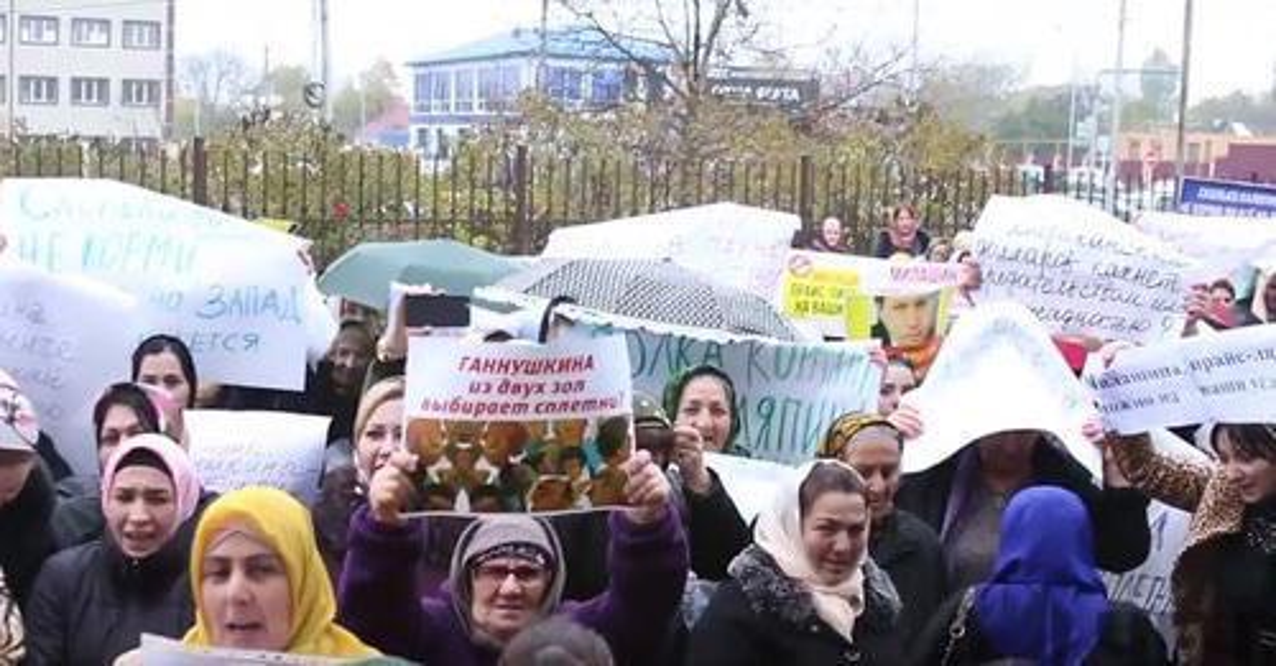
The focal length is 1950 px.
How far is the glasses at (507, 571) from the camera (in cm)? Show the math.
Edges: (472, 571), (550, 575)
True size ≈ 15.9 cm
Size in the image = √((550 - 472)² + (575 - 571)²) = 78 px
Distance = focal length · true size / size in the image = 1950 · 15.9 / 78 = 397.5 cm
